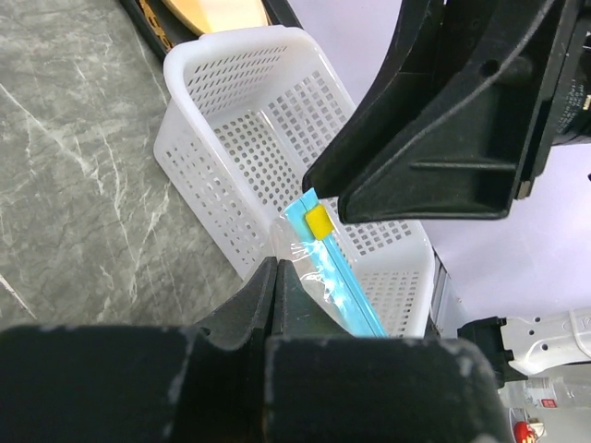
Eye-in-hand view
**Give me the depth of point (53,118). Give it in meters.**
That's 0.279 m.

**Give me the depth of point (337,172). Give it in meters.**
That's 0.175 m.

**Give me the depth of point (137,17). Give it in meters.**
That's 0.366 m.

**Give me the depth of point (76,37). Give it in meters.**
That's 0.316 m.

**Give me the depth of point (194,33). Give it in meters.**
That's 0.432 m.

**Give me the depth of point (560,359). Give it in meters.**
That's 0.444 m.

